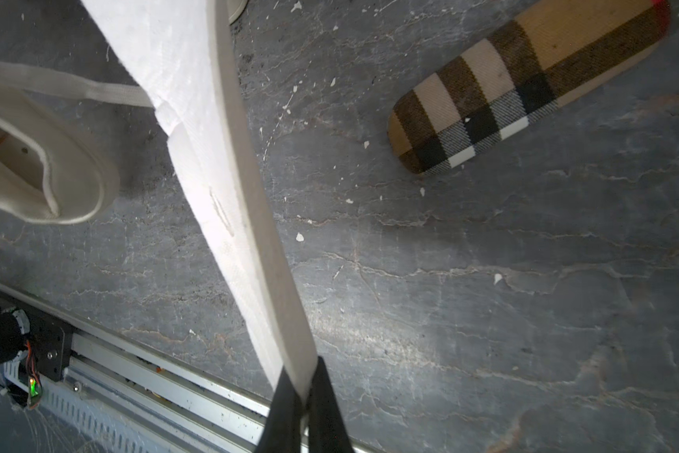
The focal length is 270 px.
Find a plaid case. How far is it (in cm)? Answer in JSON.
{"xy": [595, 27], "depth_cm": 15.2}
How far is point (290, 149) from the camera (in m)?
0.25
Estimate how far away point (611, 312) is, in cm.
17.6
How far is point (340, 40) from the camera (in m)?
0.24
